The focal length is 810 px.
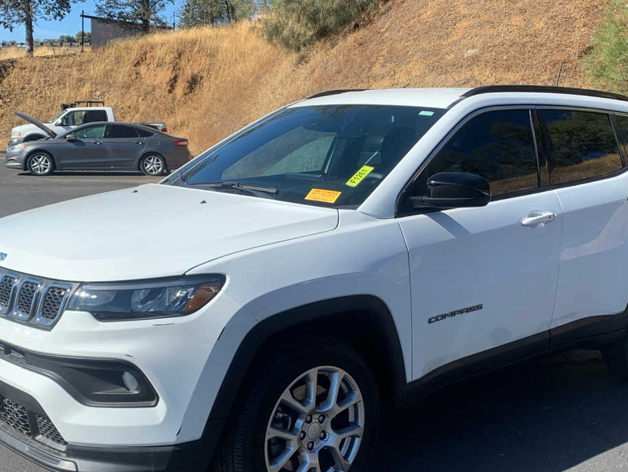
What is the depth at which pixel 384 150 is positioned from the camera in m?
4.06

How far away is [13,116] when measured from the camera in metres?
38.5

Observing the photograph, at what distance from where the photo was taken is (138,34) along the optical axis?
42.0 metres

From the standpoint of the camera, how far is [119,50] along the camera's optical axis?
4002 cm

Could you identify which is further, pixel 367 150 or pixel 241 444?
pixel 367 150

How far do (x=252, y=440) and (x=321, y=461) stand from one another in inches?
18.3

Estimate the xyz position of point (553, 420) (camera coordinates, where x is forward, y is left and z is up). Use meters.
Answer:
(4.66, -1.39, -1.07)

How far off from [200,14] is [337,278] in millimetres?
45354

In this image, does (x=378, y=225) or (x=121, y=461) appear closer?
(x=121, y=461)

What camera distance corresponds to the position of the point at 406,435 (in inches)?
176

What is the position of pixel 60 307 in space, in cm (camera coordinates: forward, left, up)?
(310, 97, -28)

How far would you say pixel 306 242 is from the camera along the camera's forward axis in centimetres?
336

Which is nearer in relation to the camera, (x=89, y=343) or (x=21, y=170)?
(x=89, y=343)

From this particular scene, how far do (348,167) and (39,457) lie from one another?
6.43ft

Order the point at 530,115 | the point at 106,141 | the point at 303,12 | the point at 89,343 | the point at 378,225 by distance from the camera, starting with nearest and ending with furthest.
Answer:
the point at 89,343, the point at 378,225, the point at 530,115, the point at 106,141, the point at 303,12

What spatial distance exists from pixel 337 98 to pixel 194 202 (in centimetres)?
127

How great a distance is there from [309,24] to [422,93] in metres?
23.3

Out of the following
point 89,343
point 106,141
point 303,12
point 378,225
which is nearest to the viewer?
point 89,343

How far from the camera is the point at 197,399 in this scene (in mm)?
3022

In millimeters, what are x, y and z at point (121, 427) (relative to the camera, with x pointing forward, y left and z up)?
(3003, 716, -713)

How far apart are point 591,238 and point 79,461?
2.98 m

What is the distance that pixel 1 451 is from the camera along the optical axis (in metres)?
4.20

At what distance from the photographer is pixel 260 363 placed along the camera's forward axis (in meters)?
3.24
